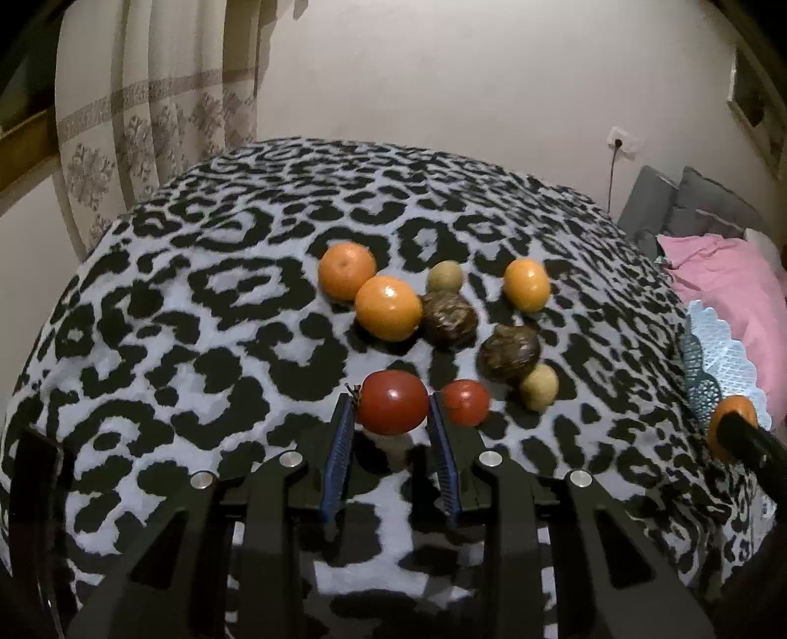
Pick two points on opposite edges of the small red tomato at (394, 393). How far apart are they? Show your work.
Real span ≈ 2.7 cm
Edge pixels: (388, 434), (399, 370)
Span in the image = √((399 - 388)² + (434 - 370)²) = 65 px
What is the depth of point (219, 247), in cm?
21.7
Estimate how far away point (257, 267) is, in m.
0.214
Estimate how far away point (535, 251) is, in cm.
28.8
